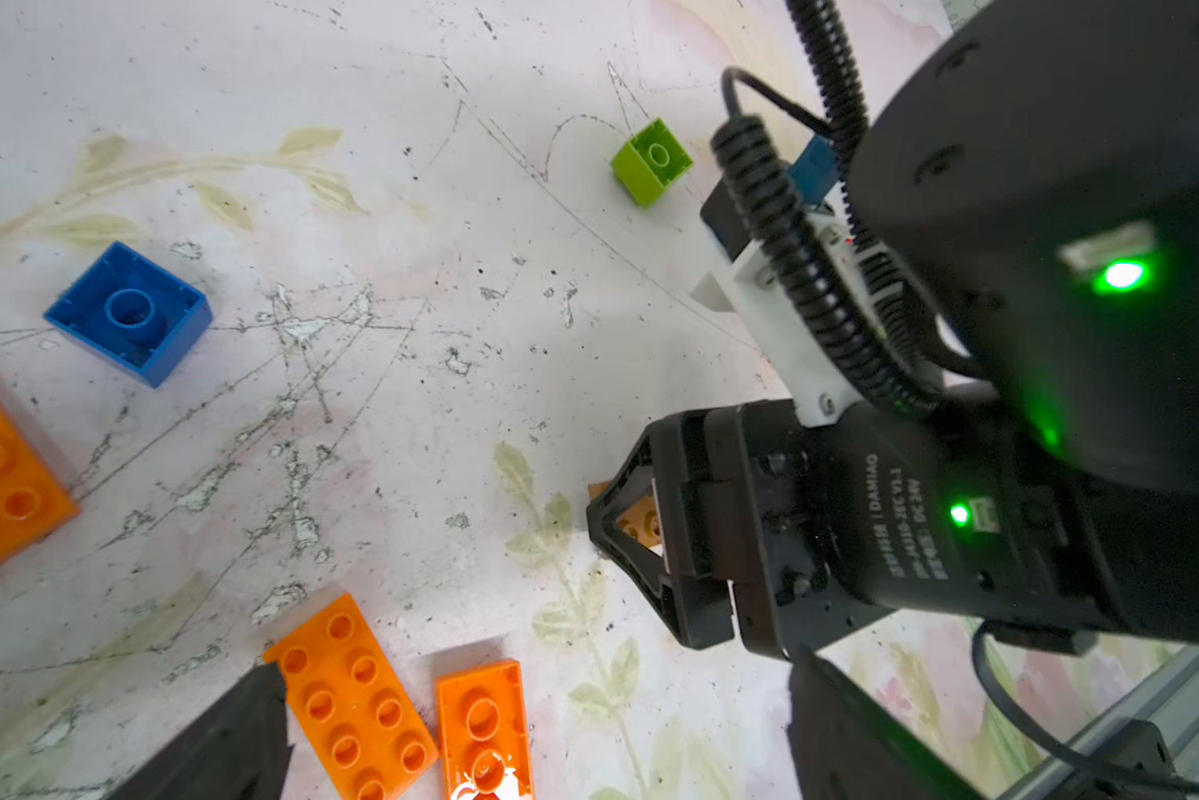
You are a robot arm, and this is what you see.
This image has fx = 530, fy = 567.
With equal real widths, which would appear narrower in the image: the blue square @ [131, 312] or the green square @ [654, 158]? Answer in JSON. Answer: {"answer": "the green square"}
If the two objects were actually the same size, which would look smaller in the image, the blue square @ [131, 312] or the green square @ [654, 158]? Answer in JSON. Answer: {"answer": "the green square"}
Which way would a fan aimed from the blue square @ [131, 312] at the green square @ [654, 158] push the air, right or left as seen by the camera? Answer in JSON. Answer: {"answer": "right"}
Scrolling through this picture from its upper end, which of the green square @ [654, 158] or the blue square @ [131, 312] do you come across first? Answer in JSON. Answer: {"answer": "the green square"}
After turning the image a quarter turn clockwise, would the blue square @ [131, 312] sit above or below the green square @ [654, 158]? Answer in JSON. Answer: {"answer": "above"}
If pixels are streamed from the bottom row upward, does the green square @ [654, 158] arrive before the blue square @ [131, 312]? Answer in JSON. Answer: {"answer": "no"}
